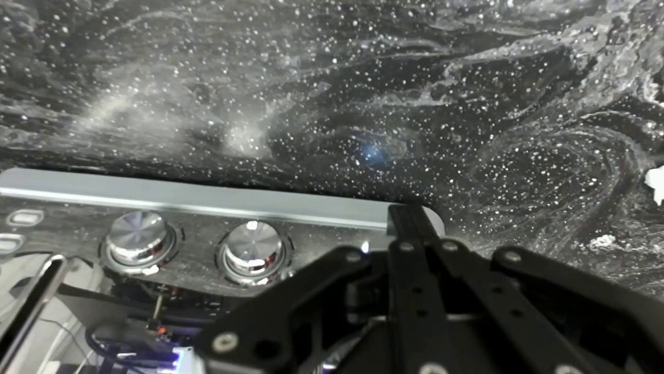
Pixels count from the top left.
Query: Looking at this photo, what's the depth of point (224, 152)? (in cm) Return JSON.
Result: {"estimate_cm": 22.1}
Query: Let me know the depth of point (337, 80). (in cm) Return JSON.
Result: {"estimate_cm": 19.0}
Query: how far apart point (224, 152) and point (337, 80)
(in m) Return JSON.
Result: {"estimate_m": 0.080}
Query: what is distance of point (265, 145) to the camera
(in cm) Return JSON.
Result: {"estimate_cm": 21.8}
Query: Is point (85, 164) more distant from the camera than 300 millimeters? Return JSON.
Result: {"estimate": false}
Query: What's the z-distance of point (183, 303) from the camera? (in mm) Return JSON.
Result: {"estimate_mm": 178}
